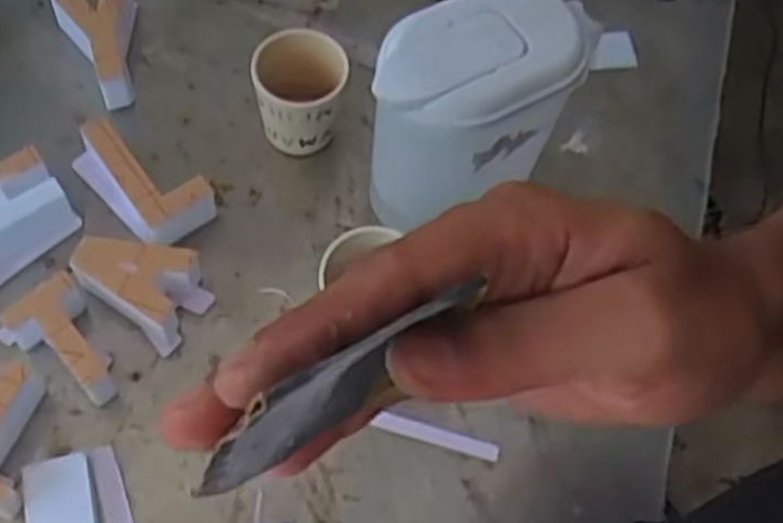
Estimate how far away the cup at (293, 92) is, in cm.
70.4
